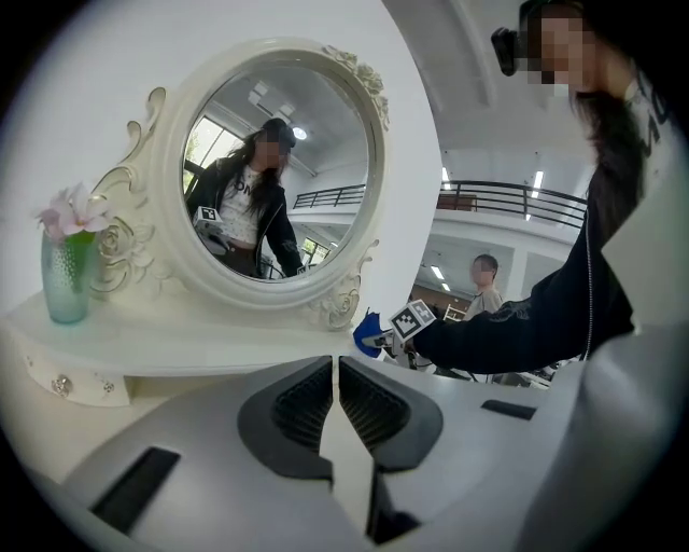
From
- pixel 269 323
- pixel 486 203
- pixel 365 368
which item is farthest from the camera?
pixel 486 203

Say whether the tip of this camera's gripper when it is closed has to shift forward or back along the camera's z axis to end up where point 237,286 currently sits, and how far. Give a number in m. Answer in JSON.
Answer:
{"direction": "forward", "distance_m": 0.147}

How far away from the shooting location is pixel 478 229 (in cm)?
214.6

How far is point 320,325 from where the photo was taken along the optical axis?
0.438 meters

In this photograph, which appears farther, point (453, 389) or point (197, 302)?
point (197, 302)

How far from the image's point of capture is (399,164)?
501mm

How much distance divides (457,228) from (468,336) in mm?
2889

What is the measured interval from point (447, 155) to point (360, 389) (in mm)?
5325

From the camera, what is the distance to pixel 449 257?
12.089 ft

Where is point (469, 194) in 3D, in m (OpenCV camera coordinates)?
(2.518, -1.589, 2.511)

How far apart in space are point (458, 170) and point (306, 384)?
5.556 meters

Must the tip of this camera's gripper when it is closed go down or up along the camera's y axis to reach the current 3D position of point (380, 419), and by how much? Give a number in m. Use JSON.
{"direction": "down", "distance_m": 0.019}

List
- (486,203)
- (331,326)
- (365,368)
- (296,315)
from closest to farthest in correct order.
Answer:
(365,368) < (296,315) < (331,326) < (486,203)

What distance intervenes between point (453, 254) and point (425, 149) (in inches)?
142.14

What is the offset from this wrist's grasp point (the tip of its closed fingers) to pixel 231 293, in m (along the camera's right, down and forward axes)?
(-0.200, -0.021, 0.142)

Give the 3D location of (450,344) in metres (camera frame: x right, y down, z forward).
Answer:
(0.227, 0.145, 0.288)

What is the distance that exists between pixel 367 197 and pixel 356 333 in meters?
0.415

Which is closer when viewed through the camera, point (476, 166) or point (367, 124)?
point (367, 124)

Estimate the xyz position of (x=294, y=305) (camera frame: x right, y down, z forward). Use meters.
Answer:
(-0.107, 0.069, 0.354)

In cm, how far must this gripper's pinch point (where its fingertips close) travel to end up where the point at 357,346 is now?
37.3

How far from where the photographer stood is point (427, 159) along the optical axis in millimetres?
701

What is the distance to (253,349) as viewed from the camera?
0.805 ft

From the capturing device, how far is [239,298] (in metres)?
0.264

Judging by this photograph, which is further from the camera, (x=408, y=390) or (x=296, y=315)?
(x=296, y=315)

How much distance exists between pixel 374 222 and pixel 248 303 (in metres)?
0.392

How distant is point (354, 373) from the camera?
86 millimetres

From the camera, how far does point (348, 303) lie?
48.5 centimetres
